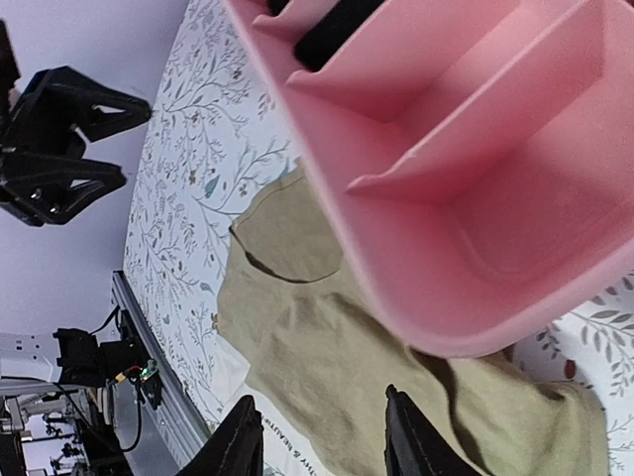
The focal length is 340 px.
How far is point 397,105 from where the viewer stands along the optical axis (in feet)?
0.545

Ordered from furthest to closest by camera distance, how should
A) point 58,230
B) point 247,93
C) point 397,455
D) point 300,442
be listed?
point 58,230 > point 247,93 > point 300,442 > point 397,455

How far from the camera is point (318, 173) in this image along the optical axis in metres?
0.111

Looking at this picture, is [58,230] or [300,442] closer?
[300,442]

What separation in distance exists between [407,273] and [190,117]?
14.40 inches

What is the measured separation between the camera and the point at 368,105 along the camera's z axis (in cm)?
16.0

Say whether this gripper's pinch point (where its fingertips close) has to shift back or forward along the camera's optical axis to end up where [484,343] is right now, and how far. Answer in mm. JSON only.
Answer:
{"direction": "back", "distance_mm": 19}

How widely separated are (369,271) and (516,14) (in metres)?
0.152

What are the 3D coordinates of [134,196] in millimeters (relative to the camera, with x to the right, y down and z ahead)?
(-324, -69, 531)

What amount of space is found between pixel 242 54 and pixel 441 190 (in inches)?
10.59

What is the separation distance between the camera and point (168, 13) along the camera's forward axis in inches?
19.18

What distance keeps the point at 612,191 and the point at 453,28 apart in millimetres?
103

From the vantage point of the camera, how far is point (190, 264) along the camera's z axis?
357mm

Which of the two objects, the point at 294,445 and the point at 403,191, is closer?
the point at 403,191

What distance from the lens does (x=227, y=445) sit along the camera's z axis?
0.065 m

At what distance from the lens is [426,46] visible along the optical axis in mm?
136

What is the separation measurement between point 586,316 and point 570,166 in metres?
0.067

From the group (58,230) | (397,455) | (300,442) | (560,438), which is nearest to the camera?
(397,455)

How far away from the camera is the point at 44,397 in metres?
0.931

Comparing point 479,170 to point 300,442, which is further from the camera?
point 300,442

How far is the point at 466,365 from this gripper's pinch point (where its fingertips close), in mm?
81

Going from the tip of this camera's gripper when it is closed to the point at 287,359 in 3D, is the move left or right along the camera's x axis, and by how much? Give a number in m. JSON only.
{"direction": "left", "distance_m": 0.023}

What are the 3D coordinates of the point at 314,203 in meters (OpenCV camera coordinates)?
(-0.003, -0.022, 0.229)

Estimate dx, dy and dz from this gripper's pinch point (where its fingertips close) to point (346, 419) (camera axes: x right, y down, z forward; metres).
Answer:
(0.016, 0.067, 0.105)

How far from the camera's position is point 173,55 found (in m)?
0.455

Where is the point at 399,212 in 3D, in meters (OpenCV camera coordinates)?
(0.031, -0.009, 0.128)
